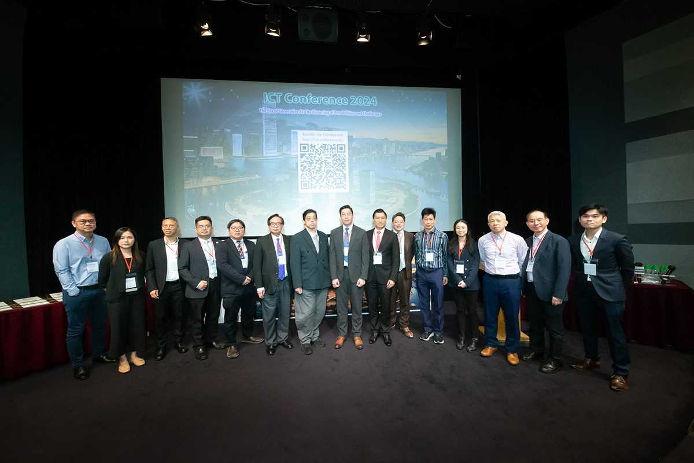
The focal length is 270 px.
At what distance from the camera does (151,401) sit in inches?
92.9

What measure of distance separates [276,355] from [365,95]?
434cm

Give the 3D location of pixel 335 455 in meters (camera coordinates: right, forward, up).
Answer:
(-0.08, 1.75, -1.48)

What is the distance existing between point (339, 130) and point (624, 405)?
15.2 feet

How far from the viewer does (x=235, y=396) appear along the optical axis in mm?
2410

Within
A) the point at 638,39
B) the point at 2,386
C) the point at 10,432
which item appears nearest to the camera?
the point at 10,432

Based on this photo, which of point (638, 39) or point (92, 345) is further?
point (638, 39)

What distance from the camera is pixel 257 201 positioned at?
4465mm

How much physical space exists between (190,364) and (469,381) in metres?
3.00

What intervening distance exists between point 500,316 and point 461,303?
73cm

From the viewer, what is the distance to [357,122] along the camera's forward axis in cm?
463

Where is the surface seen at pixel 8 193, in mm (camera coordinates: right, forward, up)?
(-4631, 3635, 527)

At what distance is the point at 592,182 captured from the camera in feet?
15.1

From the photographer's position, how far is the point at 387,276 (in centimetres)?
338

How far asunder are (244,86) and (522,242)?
4.67 m

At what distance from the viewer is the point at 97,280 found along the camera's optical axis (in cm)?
282

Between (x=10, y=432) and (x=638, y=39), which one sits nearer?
(x=10, y=432)

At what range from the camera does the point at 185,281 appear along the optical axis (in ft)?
10.2

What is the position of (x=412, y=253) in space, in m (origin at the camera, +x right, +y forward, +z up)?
(0.93, 3.76, -0.31)

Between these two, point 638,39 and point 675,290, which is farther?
point 638,39

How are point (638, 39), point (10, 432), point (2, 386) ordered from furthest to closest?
point (638, 39) → point (2, 386) → point (10, 432)

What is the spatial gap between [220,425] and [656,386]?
12.6 feet

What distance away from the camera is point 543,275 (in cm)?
268
